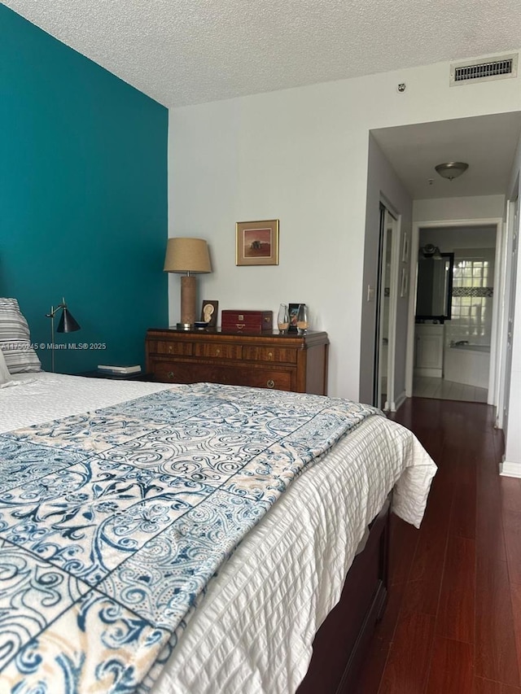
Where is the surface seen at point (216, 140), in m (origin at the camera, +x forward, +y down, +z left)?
(3.92, -1.69, 0.36)

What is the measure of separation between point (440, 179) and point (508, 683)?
4.39m

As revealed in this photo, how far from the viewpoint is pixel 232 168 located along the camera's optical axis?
388cm

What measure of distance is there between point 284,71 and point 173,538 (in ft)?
11.3

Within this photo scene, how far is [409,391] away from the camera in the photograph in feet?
19.3

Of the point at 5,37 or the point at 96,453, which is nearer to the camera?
the point at 96,453

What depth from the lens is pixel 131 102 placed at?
359 cm

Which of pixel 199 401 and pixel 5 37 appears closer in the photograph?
pixel 199 401

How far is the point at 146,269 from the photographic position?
3848mm

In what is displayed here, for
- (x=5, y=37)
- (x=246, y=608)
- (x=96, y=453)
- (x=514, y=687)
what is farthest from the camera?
(x=5, y=37)

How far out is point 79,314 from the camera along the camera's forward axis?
3.18 metres

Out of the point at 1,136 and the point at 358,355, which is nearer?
the point at 1,136

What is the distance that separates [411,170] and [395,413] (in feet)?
7.82

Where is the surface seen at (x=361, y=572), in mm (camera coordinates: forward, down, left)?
(1455, 684, -307)

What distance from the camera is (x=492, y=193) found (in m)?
5.29

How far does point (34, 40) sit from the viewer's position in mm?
2762

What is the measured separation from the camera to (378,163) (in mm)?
3795

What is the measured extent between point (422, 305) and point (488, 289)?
0.99 m

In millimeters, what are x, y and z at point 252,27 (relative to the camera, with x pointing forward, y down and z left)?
(2771, -1848, 45)

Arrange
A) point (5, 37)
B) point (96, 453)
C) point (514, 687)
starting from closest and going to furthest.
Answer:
point (96, 453) → point (514, 687) → point (5, 37)

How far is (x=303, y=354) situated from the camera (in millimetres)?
3221

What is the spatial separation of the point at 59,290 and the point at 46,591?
2735 mm

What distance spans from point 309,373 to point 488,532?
1.44 meters
